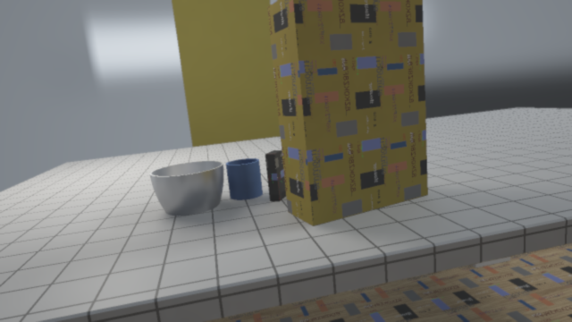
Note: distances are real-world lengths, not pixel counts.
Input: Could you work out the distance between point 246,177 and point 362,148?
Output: roughly 194 mm
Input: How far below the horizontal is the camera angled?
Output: roughly 10 deg
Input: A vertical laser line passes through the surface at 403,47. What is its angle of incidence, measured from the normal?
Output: roughly 90 deg
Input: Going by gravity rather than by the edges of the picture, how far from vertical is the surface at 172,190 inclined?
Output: roughly 8 deg
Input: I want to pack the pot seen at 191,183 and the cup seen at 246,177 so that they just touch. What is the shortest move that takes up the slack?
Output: roughly 7 mm
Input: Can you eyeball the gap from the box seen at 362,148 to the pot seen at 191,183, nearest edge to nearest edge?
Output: roughly 105 mm
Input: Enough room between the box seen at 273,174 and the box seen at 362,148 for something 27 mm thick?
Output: yes
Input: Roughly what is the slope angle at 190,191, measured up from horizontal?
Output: roughly 80 deg
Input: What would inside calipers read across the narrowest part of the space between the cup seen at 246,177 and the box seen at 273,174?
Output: roughly 28 mm
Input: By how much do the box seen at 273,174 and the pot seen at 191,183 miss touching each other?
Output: roughly 64 mm
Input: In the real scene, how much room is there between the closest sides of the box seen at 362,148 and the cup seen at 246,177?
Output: roughly 98 mm
